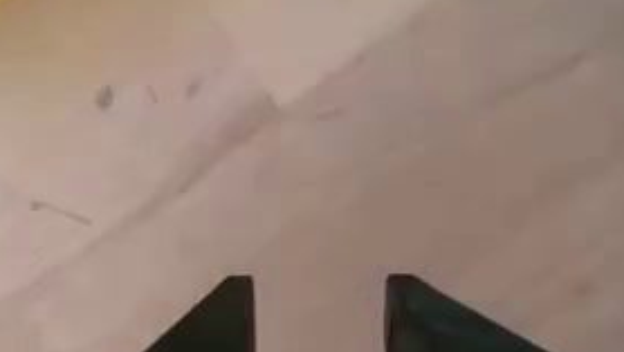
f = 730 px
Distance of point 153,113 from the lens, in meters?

Looks like 0.155 m.

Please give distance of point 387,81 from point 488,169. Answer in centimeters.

Around 2.7 cm, point to point.

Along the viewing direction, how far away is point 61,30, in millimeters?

The camera is 157 mm from point 61,30.

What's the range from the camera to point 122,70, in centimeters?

About 15.5 cm from the camera.

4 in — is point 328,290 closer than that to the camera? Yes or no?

no

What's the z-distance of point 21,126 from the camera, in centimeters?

Somewhere near 15.8 cm.

